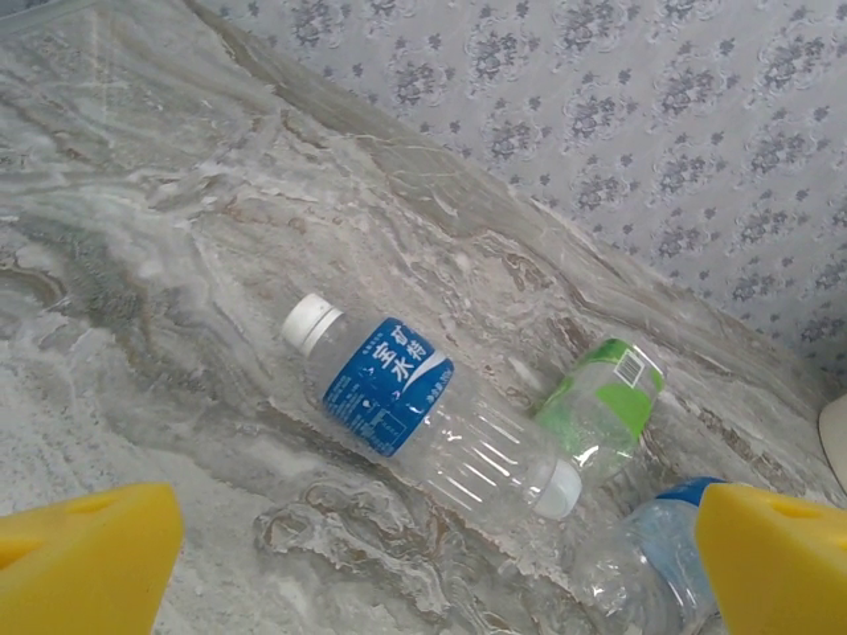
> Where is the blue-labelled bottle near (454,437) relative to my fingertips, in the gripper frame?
right 0.9 centimeters, down 9.4 centimeters and forward 14.0 centimeters
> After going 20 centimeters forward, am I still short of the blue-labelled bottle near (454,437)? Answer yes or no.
no
